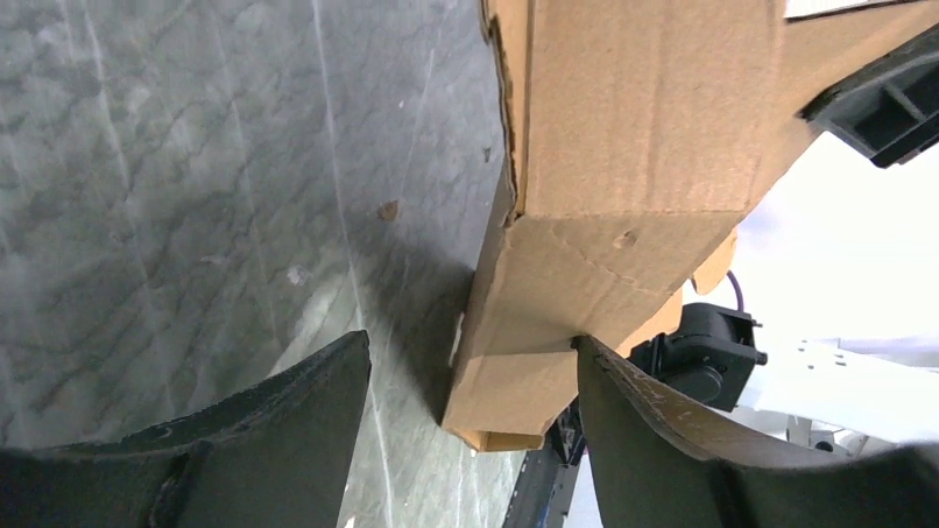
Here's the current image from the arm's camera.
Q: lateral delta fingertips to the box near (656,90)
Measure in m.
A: right by 0.035
